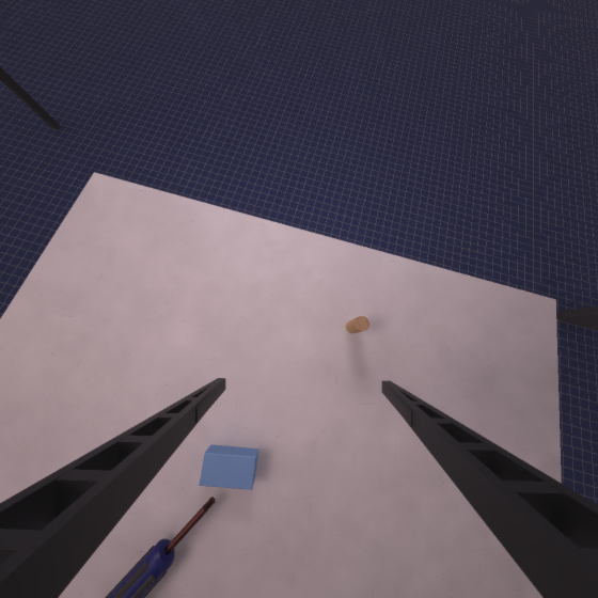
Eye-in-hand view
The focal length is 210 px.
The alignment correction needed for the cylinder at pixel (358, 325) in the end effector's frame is 6.3 centimeters right and 2.4 centimeters up.
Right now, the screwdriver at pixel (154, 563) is 24.3 centimeters from the gripper tips.
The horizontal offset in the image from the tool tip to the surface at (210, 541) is 9.7 centimeters left.
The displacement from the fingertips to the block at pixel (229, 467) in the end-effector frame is 7.8 centimeters left, 12.2 centimeters down and 8.4 centimeters forward.
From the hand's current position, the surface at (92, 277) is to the left.
